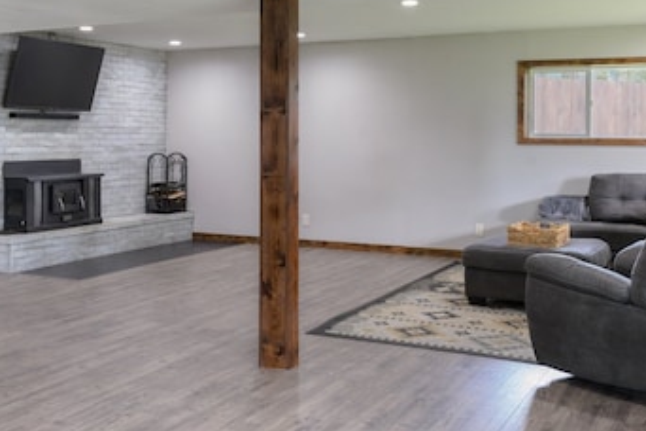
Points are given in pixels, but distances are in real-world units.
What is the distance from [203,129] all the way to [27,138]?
2.50 m

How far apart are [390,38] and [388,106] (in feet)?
2.60

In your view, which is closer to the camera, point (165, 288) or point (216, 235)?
point (165, 288)

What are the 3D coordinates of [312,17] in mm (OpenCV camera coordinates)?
(-103, -1927, 7683)

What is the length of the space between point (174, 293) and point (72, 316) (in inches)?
42.4

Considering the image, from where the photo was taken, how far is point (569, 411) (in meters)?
3.94

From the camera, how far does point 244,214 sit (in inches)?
401

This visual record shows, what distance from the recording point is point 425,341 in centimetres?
521

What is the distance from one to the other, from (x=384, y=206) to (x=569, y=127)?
88.9 inches

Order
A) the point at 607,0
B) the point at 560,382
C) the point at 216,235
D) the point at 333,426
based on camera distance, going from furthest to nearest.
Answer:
the point at 216,235
the point at 607,0
the point at 560,382
the point at 333,426

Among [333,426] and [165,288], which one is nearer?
[333,426]

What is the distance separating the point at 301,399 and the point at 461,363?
1.13m

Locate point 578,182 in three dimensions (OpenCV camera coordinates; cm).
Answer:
(272, -36, 857)

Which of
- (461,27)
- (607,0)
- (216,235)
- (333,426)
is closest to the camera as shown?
(333,426)

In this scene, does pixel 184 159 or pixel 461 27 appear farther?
pixel 184 159

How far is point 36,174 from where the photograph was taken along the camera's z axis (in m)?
8.51

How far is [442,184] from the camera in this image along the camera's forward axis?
9.14 meters

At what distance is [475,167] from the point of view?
8.99 metres

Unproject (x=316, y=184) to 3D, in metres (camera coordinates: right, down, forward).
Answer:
(-0.09, -0.39, 9.81)

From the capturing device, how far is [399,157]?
935 cm

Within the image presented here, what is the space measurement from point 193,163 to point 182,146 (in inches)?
11.2

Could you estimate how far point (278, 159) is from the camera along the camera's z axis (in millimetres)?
4479

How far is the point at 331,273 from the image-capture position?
789 cm
